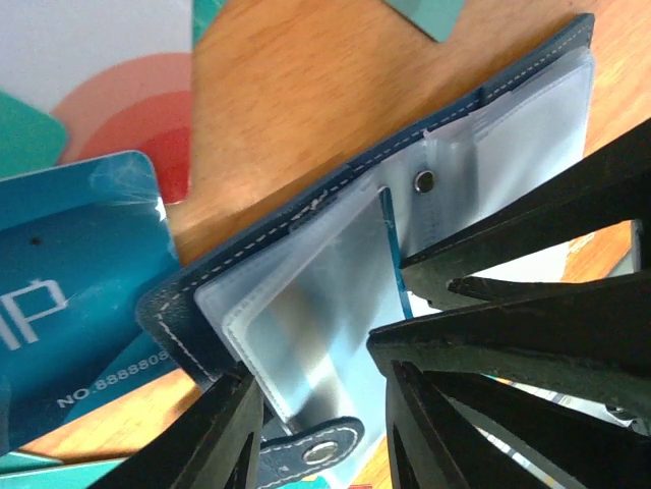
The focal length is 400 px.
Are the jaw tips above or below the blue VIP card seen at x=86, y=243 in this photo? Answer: below
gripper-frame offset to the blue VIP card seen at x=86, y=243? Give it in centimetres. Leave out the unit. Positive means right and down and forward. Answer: -4.2, -4.1, -0.9
